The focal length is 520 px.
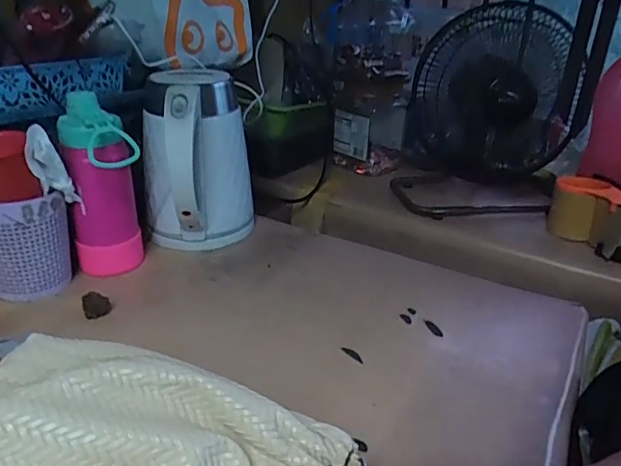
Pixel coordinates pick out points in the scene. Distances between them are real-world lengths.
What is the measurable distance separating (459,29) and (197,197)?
493mm

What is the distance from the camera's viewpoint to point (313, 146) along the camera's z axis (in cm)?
104.0

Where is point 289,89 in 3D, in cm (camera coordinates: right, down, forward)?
(-4.3, -29.0, 105.2)

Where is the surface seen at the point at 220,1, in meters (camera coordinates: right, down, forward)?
(-0.147, -0.379, 0.855)

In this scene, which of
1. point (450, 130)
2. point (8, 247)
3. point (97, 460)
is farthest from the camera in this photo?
point (450, 130)

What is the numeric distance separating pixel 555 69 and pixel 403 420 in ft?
2.851

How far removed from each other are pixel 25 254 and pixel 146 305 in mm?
136

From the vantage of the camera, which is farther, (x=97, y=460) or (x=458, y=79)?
(x=458, y=79)

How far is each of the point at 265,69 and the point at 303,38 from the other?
3.75 inches

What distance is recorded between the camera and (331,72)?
998mm

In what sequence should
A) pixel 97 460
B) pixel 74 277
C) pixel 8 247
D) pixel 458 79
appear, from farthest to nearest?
pixel 458 79
pixel 74 277
pixel 8 247
pixel 97 460

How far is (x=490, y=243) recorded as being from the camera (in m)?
0.814

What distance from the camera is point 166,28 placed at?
2.425 ft

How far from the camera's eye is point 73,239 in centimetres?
60.6

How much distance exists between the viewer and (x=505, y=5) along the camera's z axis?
2.714 feet

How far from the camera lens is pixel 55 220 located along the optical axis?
22.26 inches

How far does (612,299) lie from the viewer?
0.713 meters

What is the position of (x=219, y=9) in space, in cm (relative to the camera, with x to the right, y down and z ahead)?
(-14.9, -36.8, 85.9)

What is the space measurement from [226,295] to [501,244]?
1.482 ft

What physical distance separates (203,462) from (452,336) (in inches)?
12.49

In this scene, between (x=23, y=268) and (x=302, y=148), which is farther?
(x=302, y=148)

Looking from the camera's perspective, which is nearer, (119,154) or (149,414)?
(149,414)

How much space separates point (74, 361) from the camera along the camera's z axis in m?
0.358
